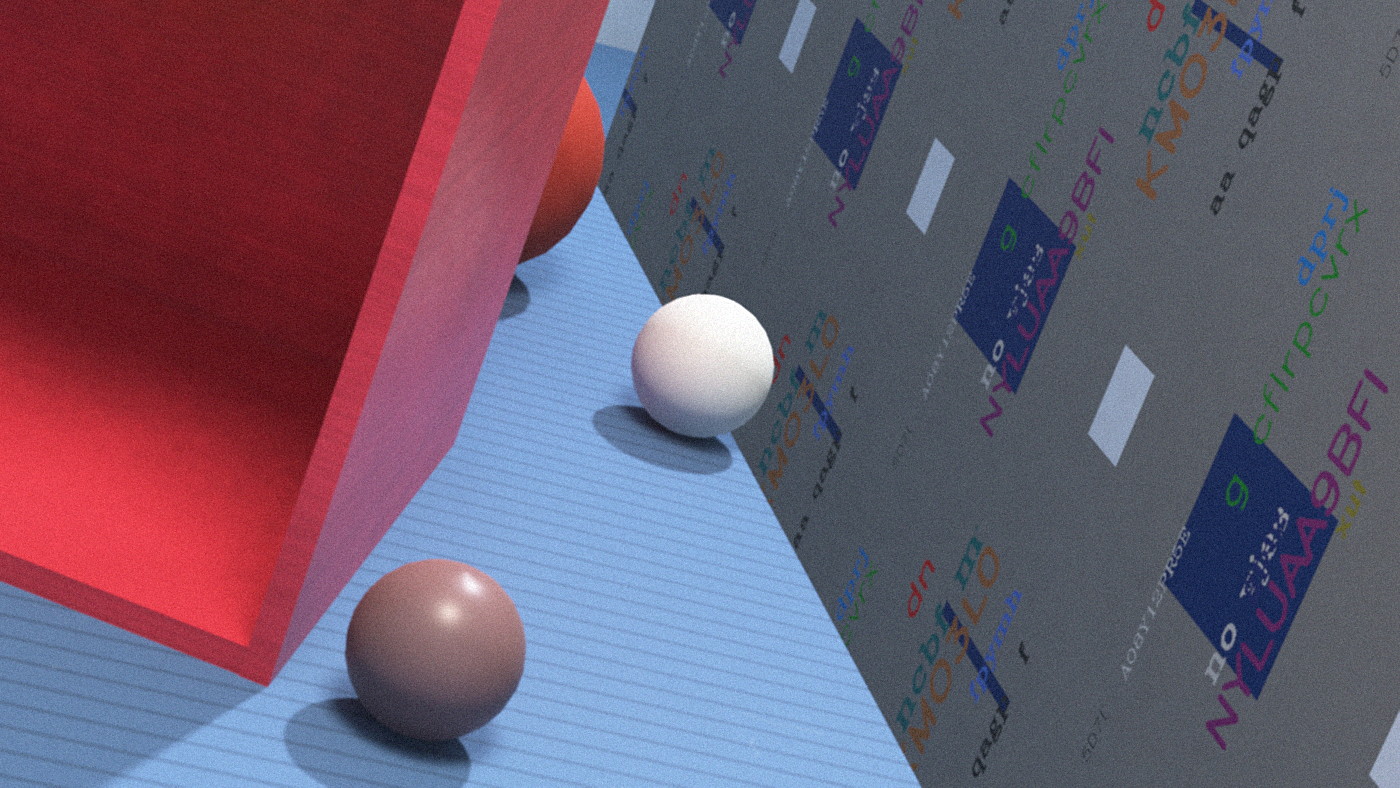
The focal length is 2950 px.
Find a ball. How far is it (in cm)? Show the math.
Pixel: (435, 649)
Edges: (355, 689), (516, 609)
Span in pixels = √((516 - 355)² + (689 - 609)²) = 180 px
Physical span ≈ 3.5 cm
Distance = focal length × physical span / span in pixels = 2950 × 3.5 / 180 = 57.4 cm
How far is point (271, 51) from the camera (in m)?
0.73
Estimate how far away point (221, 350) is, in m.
0.74
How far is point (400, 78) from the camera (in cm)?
73.1
